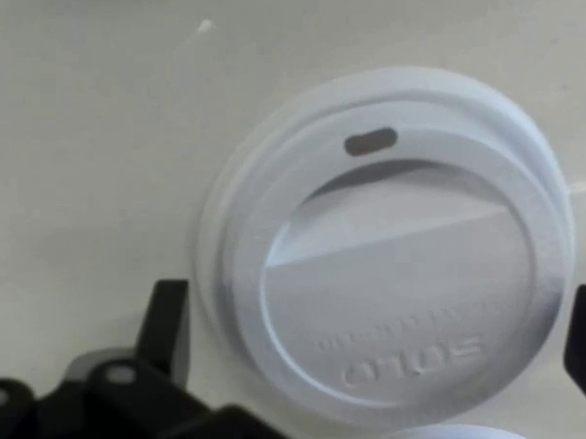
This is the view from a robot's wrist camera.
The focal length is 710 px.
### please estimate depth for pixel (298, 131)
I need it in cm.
16.3

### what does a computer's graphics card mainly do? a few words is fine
renders images for the display

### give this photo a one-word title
lid

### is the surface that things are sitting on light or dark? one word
light

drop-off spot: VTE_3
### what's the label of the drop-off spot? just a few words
VTE_3

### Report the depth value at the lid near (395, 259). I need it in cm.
16.6

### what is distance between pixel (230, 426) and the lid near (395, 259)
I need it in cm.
8.2

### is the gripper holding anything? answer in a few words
no, its fingers are open

